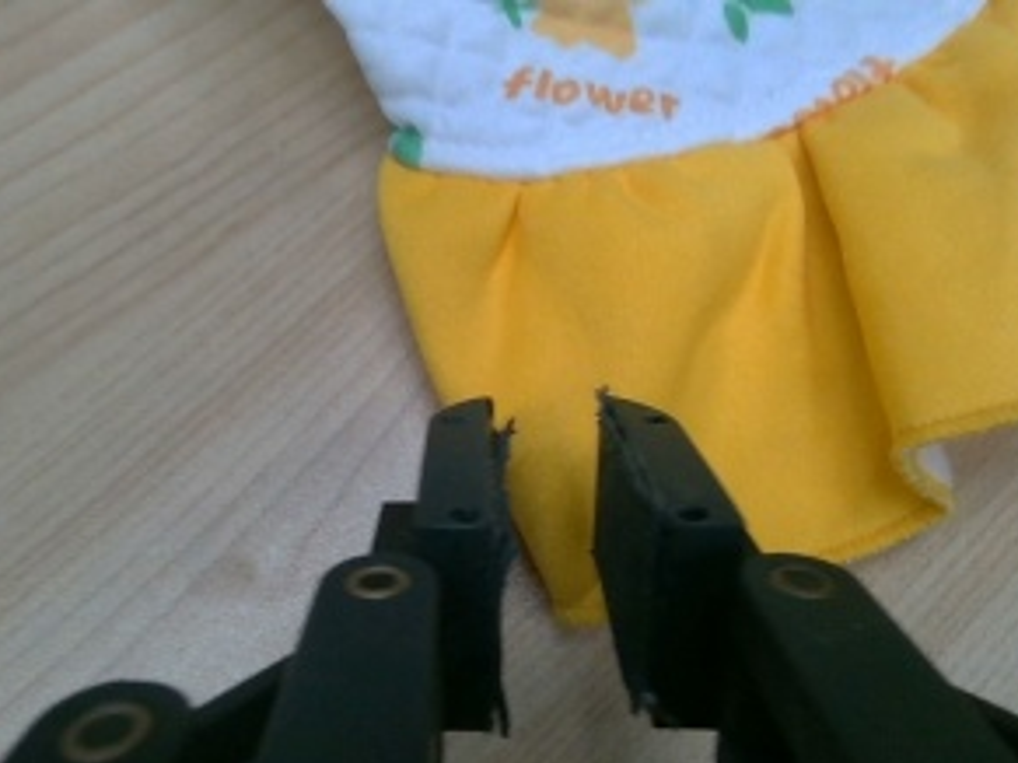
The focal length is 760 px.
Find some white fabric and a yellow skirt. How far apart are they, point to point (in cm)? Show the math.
White fabric: pixel (526, 106), depth ~ 13.6 cm
Yellow skirt: pixel (879, 281), depth ~ 12.5 cm
Difference in the image plane ~ 6.7 cm
Depth difference = 13.6 - 12.5 = 1.1 cm
Total distance = sqrt(difference in the image plane**2 + depth difference**2) = sqrt(6.7**2 + 1.1**2) = 6.8 cm
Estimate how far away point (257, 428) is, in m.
0.126
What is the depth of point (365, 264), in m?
0.137
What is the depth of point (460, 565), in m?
0.074
